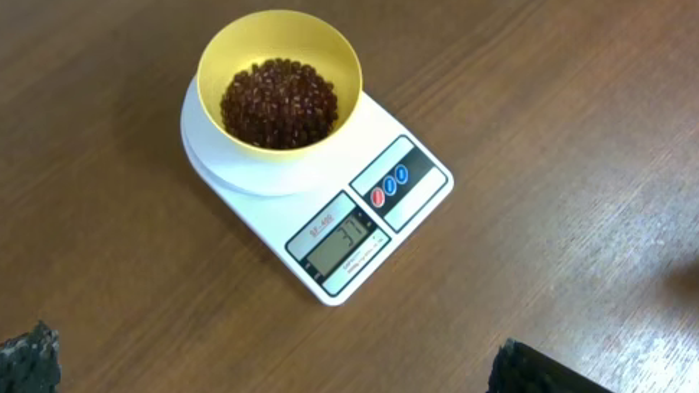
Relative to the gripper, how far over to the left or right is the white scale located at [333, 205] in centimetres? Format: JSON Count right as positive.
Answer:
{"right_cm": 4.1}
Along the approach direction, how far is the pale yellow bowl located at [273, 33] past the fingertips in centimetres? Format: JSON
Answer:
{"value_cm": 32.2}
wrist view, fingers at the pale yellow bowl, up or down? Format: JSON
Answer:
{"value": "up"}
